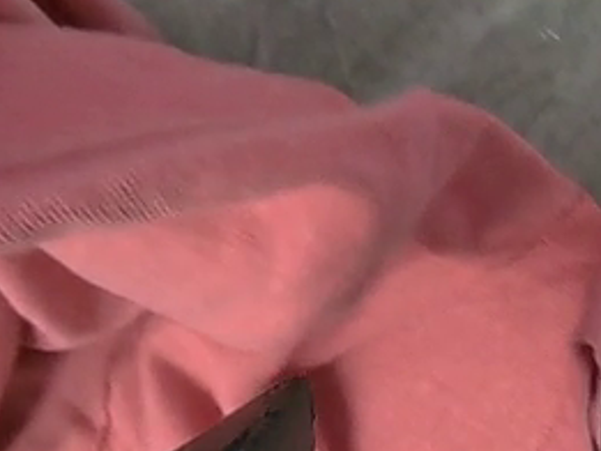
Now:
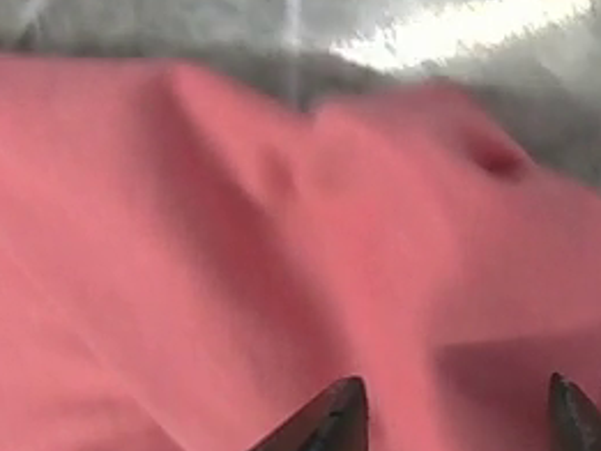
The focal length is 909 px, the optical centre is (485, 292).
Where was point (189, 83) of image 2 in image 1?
out of view
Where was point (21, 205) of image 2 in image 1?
out of view
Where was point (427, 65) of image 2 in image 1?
out of view
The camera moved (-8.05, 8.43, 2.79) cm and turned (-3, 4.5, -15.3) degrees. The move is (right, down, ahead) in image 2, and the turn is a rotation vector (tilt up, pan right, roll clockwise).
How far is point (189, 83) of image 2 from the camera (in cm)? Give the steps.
Same point in image 1: out of view, so can't triangulate
Depth by eye ≈ 18.9 cm
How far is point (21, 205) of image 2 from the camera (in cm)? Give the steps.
Same point in image 1: out of view, so can't triangulate
Depth by eye ≈ 20.1 cm
